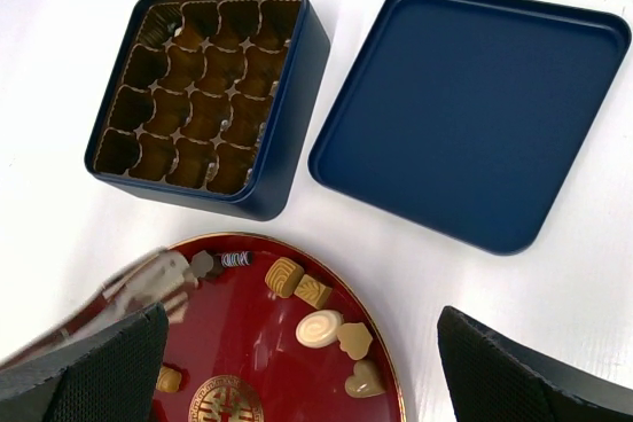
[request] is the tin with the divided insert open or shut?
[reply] open, with its lid off
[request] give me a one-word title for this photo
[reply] chocolates
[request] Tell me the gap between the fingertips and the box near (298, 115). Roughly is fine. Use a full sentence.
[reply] The Euclidean distance from the gripper fingertips to the box near (298, 115) is 26 centimetres.
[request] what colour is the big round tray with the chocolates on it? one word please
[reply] red
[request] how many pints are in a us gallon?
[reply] 8 pints
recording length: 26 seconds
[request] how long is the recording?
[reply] the recording is 26 seconds long.
